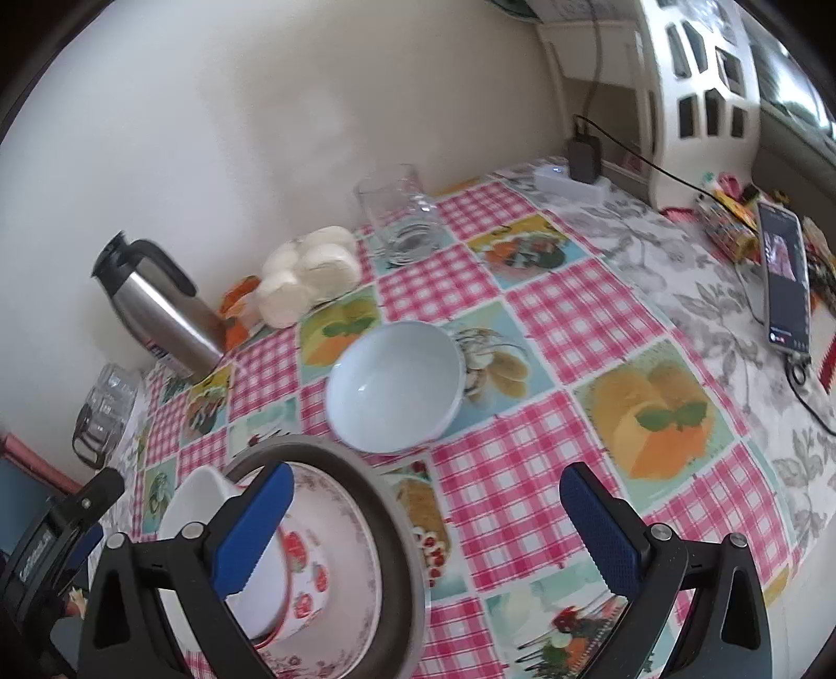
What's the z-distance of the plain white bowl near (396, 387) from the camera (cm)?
about 27.0 centimeters
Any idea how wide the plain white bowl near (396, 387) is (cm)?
about 11.5 centimeters
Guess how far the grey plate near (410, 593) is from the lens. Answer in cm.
about 14.7 centimeters
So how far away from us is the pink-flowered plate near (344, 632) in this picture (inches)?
about 6.1 inches
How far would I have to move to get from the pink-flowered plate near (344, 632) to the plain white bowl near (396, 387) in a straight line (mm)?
about 200 millimeters
